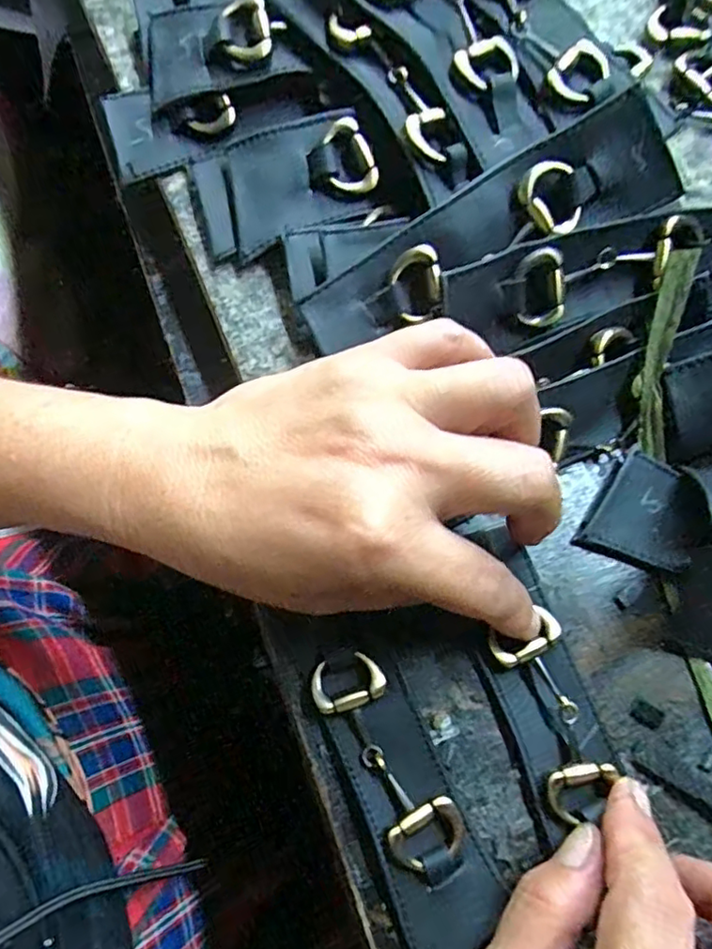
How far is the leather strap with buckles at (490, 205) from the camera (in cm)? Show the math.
Endpoints: (301, 318), (662, 138)
Real size ≈ 13.5 cm
Apparent size = sqrt((662 - 301)^2 + (318 - 138)^2) = 403 px
Focal length ≈ 600 px
Depth = focal length * real size / apparent size = 600 * 13.5 / 403 = 20.1 cm
